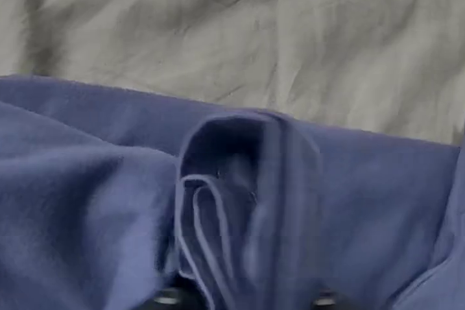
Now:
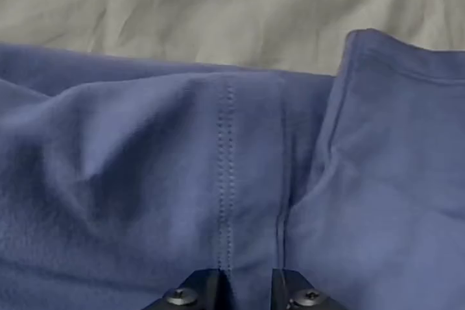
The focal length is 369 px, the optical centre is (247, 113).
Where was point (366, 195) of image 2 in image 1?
out of view
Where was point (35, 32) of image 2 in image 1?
[216, 83]
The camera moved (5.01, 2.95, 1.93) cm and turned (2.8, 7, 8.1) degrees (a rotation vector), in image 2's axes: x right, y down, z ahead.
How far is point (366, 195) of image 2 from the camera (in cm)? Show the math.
Match in image 1: out of view, so can't triangulate
Estimated depth ≈ 15.0 cm
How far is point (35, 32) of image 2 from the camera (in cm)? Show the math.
Match in image 1: (216, 83)
Lens distortion: too large to triangulate
Estimated depth ≈ 12.5 cm
